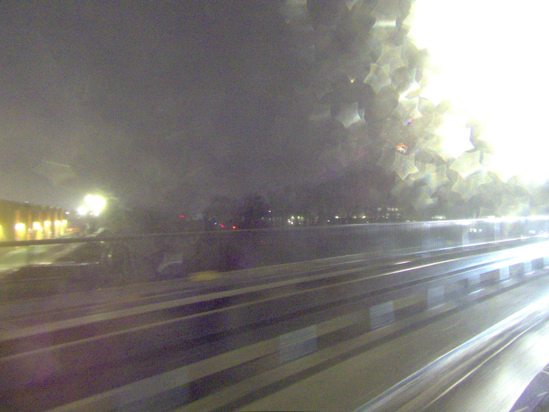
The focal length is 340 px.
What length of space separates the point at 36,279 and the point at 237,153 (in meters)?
42.1

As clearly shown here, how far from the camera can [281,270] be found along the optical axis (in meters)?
60.0

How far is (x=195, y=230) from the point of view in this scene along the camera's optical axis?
5.49 metres

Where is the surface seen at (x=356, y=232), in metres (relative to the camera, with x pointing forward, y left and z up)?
(8.03, -1.93, -0.59)

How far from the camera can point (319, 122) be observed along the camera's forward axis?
226 centimetres

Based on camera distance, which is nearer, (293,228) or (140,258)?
(293,228)

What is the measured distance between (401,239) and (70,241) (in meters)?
7.68

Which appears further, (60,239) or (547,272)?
(547,272)

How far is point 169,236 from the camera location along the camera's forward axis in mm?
5194

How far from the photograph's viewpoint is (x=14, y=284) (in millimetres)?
34936

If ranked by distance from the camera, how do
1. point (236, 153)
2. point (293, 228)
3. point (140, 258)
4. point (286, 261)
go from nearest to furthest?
point (236, 153), point (293, 228), point (286, 261), point (140, 258)

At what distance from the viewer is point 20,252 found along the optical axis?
4023 mm

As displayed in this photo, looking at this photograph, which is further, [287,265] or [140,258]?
[140,258]

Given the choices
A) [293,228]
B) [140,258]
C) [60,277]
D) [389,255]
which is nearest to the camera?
[293,228]

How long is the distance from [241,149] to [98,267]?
73.0 m

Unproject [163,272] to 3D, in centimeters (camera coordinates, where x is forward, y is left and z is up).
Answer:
(5902, 1910, -1103)

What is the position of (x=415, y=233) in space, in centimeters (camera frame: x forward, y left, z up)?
(948, -395, -75)

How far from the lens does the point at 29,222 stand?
31.3m

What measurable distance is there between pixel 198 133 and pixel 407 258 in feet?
28.3

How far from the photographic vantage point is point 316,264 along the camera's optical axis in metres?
68.1

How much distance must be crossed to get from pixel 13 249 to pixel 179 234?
2.03 meters

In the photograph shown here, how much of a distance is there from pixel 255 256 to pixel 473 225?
2757 inches

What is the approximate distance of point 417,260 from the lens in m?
8.76
